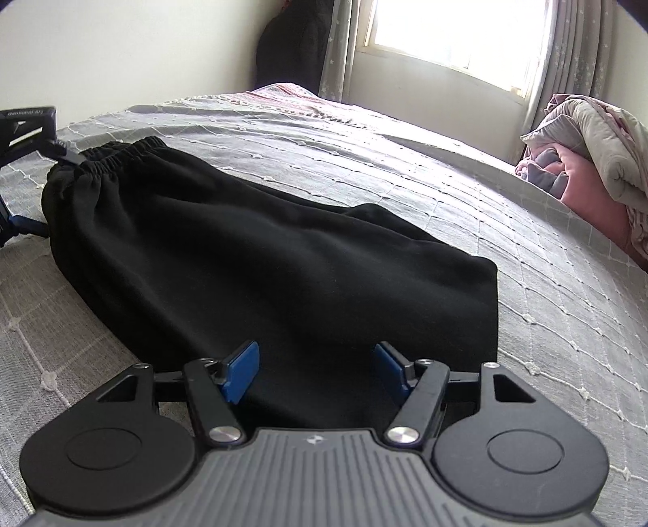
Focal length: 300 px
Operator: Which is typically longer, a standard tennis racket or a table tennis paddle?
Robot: A standard tennis racket is typically longer than a table tennis paddle.
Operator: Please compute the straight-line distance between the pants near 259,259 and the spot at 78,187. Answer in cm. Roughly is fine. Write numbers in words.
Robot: Eighteen centimetres
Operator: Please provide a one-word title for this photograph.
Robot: Laundry
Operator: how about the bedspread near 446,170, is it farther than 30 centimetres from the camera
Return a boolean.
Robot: True
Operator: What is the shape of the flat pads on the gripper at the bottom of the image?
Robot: The pads are rounded, each with a circular outline on its surface.
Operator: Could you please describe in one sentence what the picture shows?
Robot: A black garment with a gathered waistband lies on a bed with a grey patterned cover, with gripper parts in the foreground and a bright window behind.
